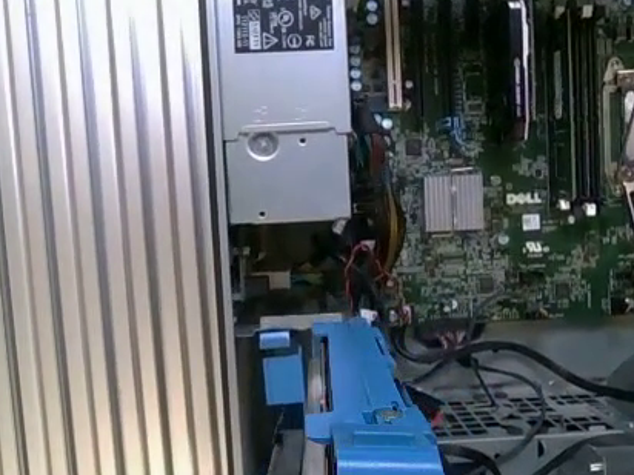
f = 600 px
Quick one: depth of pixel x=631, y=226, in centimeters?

Pixel x=631, y=226 sits about 46 cm away.

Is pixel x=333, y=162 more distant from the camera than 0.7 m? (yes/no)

No.

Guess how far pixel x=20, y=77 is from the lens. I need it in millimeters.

Somewhere near 473 mm.

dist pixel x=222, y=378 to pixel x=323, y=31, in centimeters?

Straight line: 18 cm.

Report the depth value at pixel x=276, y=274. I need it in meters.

The camera is 0.37 m from pixel x=276, y=274.

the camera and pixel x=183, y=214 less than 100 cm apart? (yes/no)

Yes.

